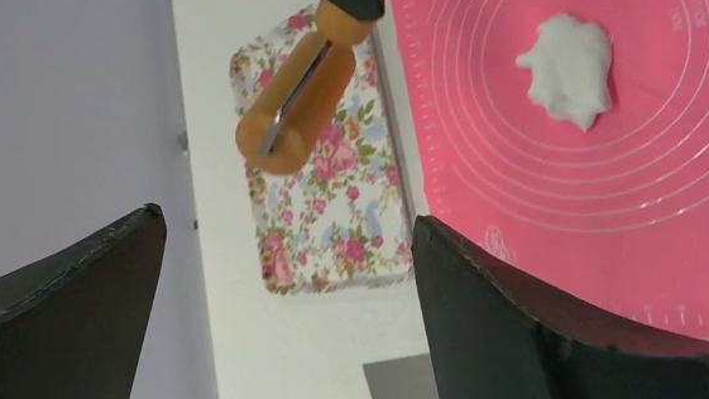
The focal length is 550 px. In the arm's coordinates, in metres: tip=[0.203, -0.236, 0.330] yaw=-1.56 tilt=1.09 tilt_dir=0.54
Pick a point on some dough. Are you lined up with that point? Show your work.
Dough: pixel (569, 56)
Going straight down, the gripper lands at: (624, 182)
Offset right in the image ≈ -0.031 m
Offset up in the image ≈ 0.089 m
Image right, in the arm's axes = (cos(yaw), sin(yaw)) = (cos(-1.56), sin(-1.56)) = (0.011, -1.000)
Image up, in the arm's axes = (-sin(yaw), cos(yaw)) = (1.000, 0.011)
Move = offset right · image right + offset up · image up = -0.031 · (0.011, -1.000) + 0.089 · (1.000, 0.011) = (0.089, 0.032) m
Target = tip + move = (0.203, -0.236) + (0.089, 0.032) = (0.292, -0.204) m
Length of the move = √(0.089² + 0.032²) = 0.095 m
Lined up (within 0.02 m)? 0.095 ≥ 0.02, so no
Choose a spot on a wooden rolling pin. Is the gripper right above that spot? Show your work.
Wooden rolling pin: pixel (324, 68)
Going straight down, the gripper lands at: (624, 182)
Offset right in the image ≈ -0.070 m
Offset up in the image ≈ 0.061 m
Image right, in the arm's axes = (cos(yaw), sin(yaw)) = (cos(-1.56), sin(-1.56)) = (0.011, -1.000)
Image up, in the arm's axes = (-sin(yaw), cos(yaw)) = (1.000, 0.011)
Move = offset right · image right + offset up · image up = -0.070 · (0.011, -1.000) + 0.061 · (1.000, 0.011) = (0.060, 0.071) m
Target = tip + move = (0.203, -0.236) + (0.060, 0.071) = (0.263, -0.165) m
Length of the move = √(0.060² + 0.071²) = 0.093 m
Lined up (within 0.02 m)? 0.093 ≥ 0.02, so no
